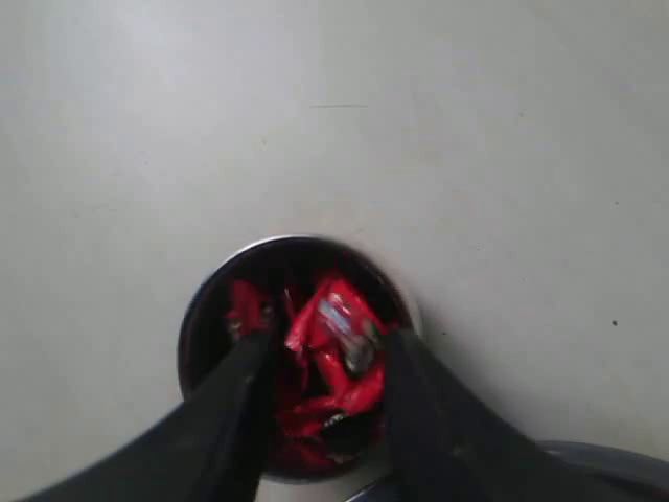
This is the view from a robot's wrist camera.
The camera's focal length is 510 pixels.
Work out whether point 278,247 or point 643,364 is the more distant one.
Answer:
In terms of distance to the camera, between point 278,247 and point 643,364 the larger belongs to point 643,364.
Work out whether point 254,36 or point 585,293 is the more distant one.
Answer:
In terms of distance to the camera, between point 254,36 and point 585,293 the larger belongs to point 254,36.
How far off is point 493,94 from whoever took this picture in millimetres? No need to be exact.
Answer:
The distance between the lens and point 493,94 is 221 millimeters.
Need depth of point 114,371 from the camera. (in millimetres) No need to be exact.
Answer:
In this image, the depth of point 114,371 is roughly 227 millimeters.
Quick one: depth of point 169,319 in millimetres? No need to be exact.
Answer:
In this image, the depth of point 169,319 is roughly 227 millimeters.
